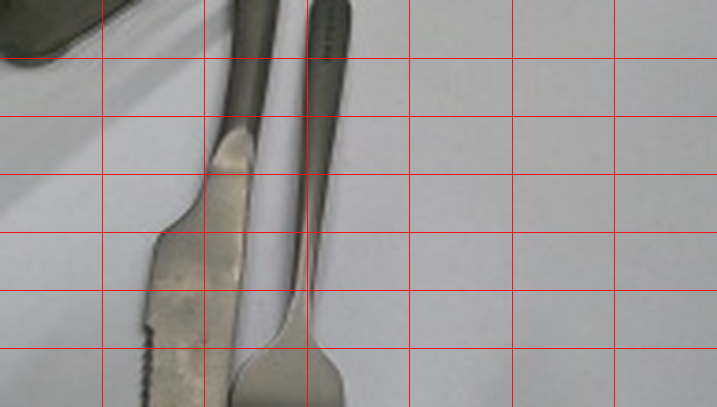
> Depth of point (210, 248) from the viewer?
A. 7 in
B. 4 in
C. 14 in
A. 7 in
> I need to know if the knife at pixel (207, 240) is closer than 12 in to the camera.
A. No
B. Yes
B. Yes
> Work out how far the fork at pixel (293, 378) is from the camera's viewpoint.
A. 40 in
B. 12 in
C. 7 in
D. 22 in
C. 7 in
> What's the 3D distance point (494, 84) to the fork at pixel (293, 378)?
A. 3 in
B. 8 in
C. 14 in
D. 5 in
D. 5 in
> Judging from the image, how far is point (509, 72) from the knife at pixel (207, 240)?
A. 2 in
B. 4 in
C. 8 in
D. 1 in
B. 4 in
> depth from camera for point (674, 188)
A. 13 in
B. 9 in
B. 9 in
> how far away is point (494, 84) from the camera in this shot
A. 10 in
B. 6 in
A. 10 in
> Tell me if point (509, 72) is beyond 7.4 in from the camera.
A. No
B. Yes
B. Yes
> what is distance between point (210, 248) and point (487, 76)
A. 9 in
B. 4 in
B. 4 in
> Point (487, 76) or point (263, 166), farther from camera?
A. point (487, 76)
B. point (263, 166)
A. point (487, 76)
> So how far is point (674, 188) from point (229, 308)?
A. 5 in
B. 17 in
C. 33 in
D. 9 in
A. 5 in
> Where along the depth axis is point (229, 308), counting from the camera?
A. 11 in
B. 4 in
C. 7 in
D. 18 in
C. 7 in
